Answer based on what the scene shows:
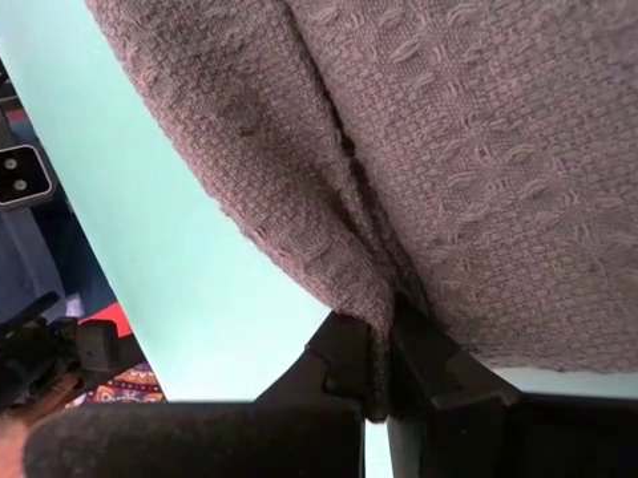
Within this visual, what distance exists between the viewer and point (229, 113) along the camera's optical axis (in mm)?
99

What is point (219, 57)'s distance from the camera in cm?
9.9

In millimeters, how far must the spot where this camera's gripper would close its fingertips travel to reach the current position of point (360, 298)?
17

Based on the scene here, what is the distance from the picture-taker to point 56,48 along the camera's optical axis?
0.29 m

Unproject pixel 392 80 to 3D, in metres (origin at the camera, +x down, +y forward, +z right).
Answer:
(-0.033, 0.090, 0.016)

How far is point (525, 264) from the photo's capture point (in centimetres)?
9.0

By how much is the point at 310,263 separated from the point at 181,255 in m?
0.17

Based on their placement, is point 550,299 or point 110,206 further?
point 110,206

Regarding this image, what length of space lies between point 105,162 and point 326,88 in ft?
0.79

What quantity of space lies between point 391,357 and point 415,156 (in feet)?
0.14

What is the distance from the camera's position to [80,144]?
322mm

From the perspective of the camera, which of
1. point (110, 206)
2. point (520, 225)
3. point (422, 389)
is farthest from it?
point (110, 206)

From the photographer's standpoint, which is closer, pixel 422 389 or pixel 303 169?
pixel 422 389

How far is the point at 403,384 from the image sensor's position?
0.07 m

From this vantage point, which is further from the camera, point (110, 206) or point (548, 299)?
point (110, 206)

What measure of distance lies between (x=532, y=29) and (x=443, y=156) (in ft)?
0.09

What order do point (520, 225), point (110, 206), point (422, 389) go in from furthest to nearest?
point (110, 206) → point (520, 225) → point (422, 389)

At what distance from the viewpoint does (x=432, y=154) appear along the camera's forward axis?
0.09 m

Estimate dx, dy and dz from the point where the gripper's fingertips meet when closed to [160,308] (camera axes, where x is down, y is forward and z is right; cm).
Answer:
(3.1, 19.7, -12.4)

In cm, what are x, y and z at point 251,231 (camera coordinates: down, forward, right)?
(-0.2, 9.9, -1.5)

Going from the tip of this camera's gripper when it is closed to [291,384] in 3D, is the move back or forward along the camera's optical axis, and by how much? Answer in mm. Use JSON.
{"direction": "back", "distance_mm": 47}

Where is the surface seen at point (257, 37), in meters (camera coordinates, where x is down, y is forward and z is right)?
(-0.046, 0.099, -0.014)

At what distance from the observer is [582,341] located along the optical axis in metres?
0.09

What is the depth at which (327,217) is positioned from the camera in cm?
10.0

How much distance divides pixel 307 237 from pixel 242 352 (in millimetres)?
149

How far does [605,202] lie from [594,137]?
0.040 feet

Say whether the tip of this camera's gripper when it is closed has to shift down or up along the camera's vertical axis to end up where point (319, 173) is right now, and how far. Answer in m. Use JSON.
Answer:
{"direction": "up", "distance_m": 0.035}
